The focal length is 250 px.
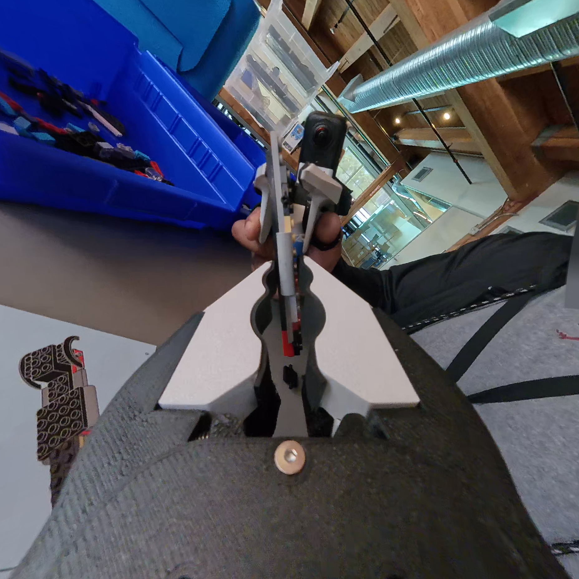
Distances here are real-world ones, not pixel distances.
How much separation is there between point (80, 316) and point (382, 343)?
0.547ft

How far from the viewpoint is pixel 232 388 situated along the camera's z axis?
67mm

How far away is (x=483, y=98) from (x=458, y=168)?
158.2 cm

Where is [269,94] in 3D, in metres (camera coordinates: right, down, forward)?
(-0.112, -1.102, 1.414)

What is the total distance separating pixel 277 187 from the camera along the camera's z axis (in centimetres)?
12.6

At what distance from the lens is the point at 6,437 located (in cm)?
9.6

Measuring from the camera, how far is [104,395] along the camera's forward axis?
12.8 cm

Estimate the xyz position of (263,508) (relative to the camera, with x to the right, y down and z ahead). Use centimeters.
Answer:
(-0.4, 3.8, 4.4)

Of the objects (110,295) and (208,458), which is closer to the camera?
(208,458)

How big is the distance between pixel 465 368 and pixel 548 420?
0.074 meters

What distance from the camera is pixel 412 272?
0.434m

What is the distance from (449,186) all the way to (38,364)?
6.032 meters

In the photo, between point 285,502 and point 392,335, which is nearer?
point 285,502

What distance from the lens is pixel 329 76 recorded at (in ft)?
4.573

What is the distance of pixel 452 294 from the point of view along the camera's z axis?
0.350 m

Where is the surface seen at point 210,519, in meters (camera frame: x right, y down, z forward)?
(-0.013, 0.039, 0.043)

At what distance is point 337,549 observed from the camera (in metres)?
0.040

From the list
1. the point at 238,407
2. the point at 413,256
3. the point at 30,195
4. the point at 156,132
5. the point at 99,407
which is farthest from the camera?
the point at 413,256

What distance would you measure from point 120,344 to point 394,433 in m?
0.157

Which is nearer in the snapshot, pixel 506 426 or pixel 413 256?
pixel 506 426

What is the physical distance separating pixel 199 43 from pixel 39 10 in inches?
8.21

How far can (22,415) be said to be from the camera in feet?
0.339

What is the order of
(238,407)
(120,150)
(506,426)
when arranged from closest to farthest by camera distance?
(238,407), (506,426), (120,150)
